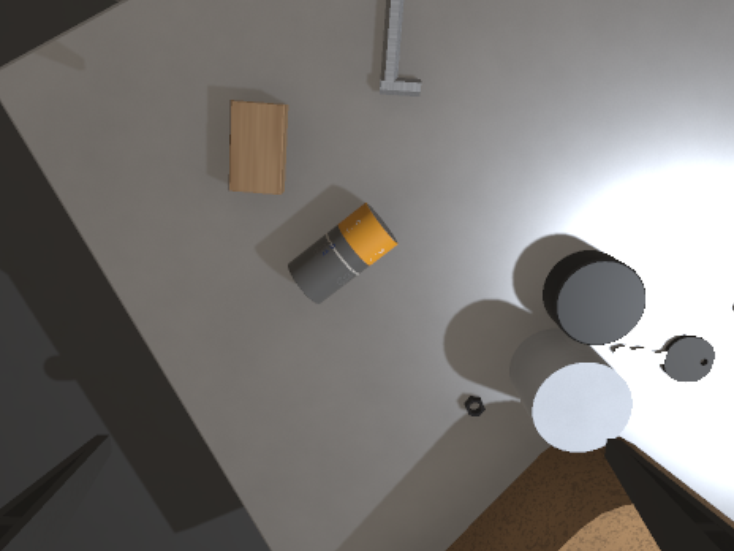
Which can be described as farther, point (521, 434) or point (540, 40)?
point (521, 434)

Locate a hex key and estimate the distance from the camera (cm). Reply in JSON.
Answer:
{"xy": [393, 48], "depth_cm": 26.3}

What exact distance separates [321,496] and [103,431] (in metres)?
0.977

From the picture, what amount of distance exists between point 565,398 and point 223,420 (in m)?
0.183

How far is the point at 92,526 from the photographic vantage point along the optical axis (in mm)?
1210

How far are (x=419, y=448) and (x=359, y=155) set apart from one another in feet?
0.552

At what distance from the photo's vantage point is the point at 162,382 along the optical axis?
1122 mm

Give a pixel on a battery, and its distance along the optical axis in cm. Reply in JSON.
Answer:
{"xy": [342, 254], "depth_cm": 27.0}

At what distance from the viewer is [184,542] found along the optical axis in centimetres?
122.2

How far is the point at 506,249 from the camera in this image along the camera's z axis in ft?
0.974

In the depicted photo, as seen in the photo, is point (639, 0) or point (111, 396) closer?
point (639, 0)

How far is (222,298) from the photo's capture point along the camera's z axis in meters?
0.303

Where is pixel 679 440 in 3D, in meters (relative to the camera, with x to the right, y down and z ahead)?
(0.176, 0.093, 0.328)

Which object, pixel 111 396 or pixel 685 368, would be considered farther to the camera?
pixel 111 396

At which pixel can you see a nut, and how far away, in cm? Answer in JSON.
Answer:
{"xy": [476, 410], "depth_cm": 31.9}

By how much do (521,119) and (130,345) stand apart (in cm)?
100.3

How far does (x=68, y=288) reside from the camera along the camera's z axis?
42.06 inches

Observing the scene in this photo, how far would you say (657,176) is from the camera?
0.288m

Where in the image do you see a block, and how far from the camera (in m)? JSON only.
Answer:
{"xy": [258, 146], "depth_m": 0.267}

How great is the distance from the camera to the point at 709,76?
27.5 centimetres

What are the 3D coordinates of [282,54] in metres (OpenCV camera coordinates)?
(-0.041, -0.106, 0.270)

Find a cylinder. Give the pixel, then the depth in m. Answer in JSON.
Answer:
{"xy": [570, 391], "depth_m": 0.271}
